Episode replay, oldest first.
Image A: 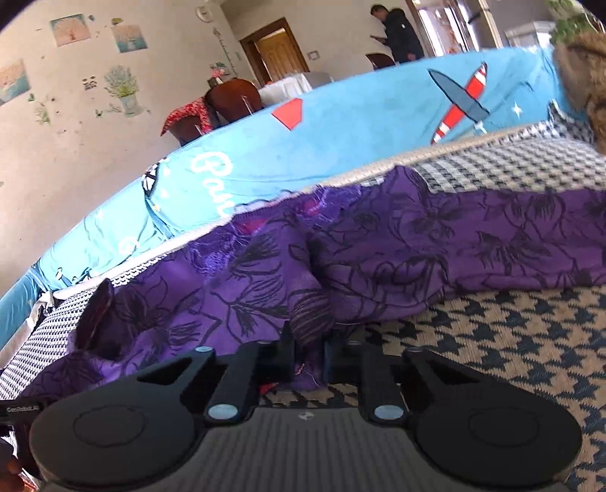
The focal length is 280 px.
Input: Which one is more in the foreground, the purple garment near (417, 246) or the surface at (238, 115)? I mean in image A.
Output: the purple garment near (417, 246)
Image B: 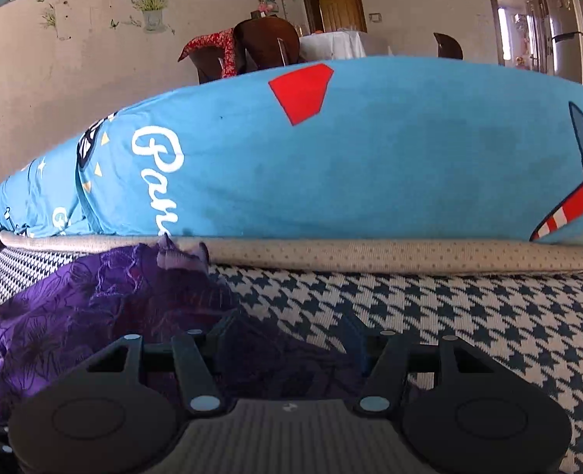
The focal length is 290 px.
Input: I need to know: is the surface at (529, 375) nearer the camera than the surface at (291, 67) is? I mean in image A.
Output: yes
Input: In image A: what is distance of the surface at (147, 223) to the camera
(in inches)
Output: about 21.2 inches
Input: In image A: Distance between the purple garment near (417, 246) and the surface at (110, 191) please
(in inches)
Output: about 68.7 inches
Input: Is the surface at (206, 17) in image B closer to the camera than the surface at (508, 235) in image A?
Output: no
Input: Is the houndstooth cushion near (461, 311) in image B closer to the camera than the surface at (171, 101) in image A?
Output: yes
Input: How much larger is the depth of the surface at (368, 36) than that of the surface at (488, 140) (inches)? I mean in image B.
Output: about 49.7 inches
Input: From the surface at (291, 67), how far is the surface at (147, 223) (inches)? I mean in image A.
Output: about 159.1 inches
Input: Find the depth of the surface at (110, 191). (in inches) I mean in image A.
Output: about 53.7 inches
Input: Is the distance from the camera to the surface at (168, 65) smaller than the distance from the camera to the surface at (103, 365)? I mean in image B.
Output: no
